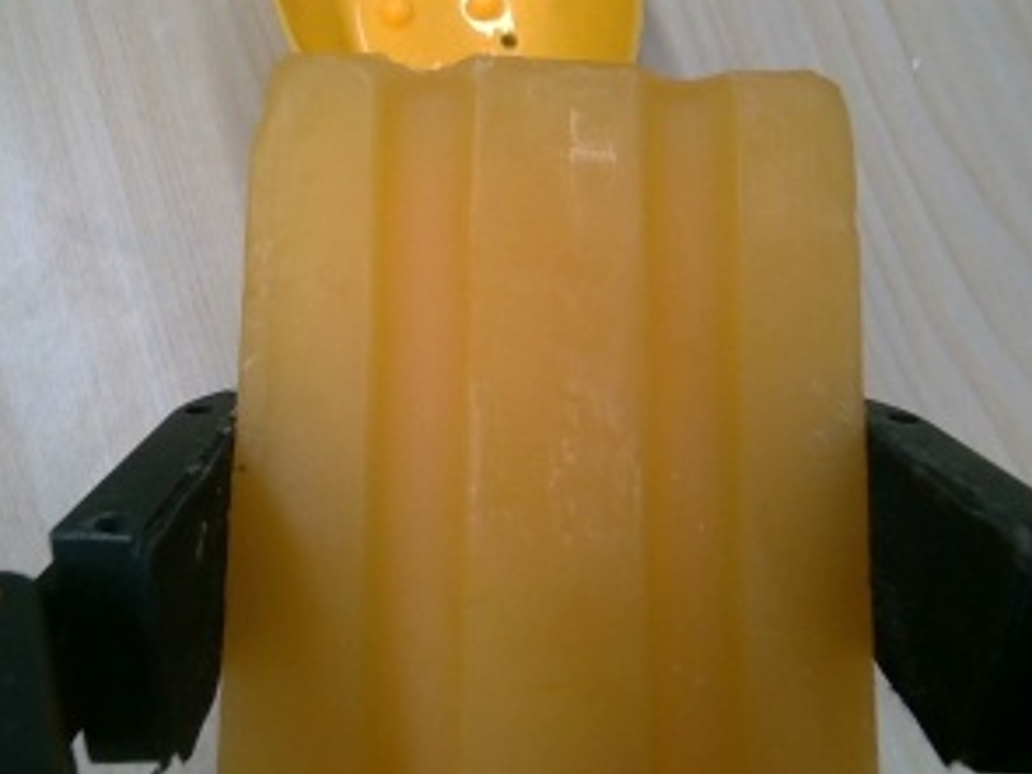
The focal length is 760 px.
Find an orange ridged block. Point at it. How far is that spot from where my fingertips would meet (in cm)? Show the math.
Where the fingertips would meet: at (520, 418), depth ≈ 11.2 cm
Orange ridged block: at (547, 611), depth ≈ 7.8 cm
Ahead = object depth − fingertip depth = 7.8 − 11.2 = -3.4 cm
Right of the fingertips ≈ 0.0 cm
Down from the fingertips ≈ 1.8 cm
Distance = √(ahead² + right² + down²) = √((-3.4)² + 0.0² + 1.8²) = 3.8 cm
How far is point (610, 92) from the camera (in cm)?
8.5
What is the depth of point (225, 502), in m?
0.08
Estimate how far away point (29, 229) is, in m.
0.19
